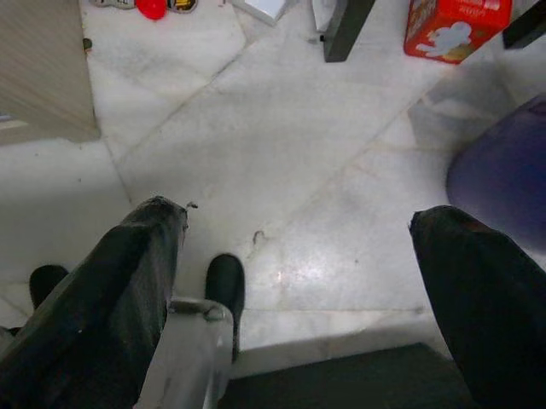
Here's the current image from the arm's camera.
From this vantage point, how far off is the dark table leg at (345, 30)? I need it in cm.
56.5
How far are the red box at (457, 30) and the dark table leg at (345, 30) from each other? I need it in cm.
19.2
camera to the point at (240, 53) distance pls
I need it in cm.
64.6
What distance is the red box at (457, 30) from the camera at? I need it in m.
0.577
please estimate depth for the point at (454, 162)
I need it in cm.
65.0
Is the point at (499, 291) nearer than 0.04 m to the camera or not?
no
